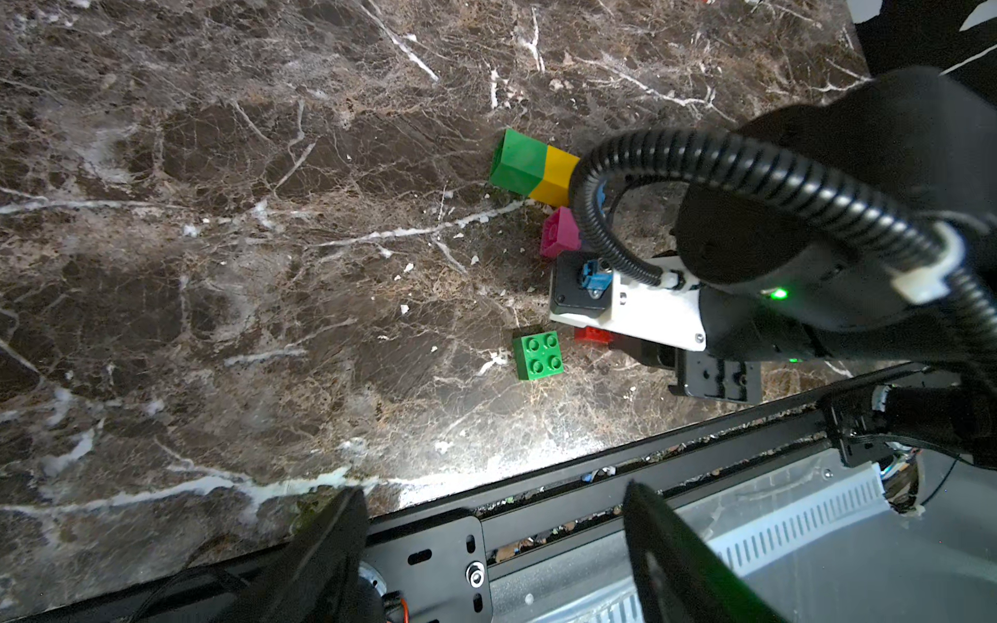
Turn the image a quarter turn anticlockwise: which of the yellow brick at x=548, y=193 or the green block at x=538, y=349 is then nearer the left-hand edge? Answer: the yellow brick
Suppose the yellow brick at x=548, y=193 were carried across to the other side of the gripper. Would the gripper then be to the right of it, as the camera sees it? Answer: yes
